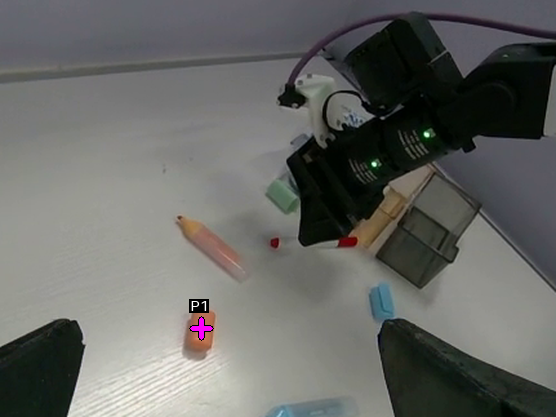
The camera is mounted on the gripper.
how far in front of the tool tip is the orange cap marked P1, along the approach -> The orange cap marked P1 lies ahead of the gripper tips, along the gripper axis, by 17.9 centimeters.
